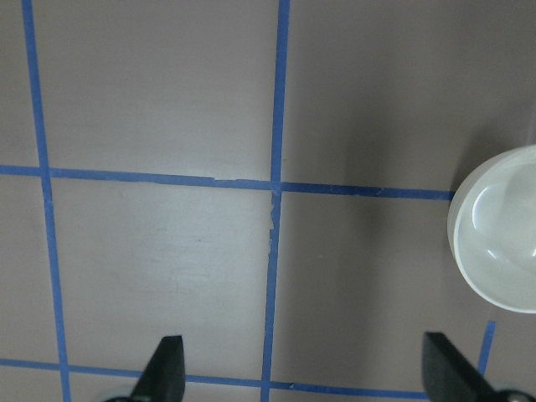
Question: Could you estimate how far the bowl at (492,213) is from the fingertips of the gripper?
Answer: roughly 31.5 centimetres

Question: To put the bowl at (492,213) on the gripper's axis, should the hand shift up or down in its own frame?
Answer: up

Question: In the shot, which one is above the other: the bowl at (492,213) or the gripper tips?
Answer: the bowl at (492,213)

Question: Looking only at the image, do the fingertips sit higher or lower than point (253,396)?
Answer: higher

